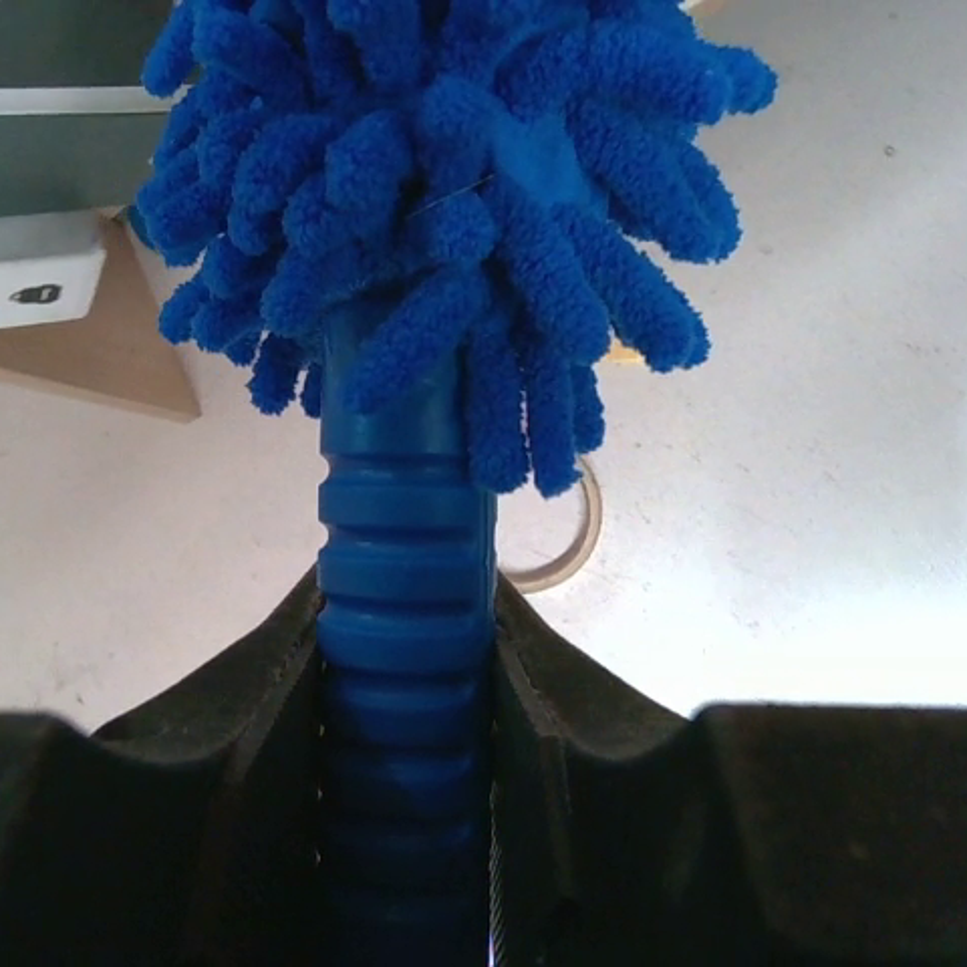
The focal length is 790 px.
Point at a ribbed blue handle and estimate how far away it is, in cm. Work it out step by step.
Pixel: (405, 559)
Endpoints: (319, 633), (492, 633)
Span in pixels = 492 - 319 = 173 px
Physical span ~ 2.4 cm
Distance from the camera = focal length * physical span / span in pixels = 790 * 2.4 / 173 = 11.0 cm
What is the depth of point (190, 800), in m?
0.049
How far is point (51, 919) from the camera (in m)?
0.038
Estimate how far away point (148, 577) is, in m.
0.527
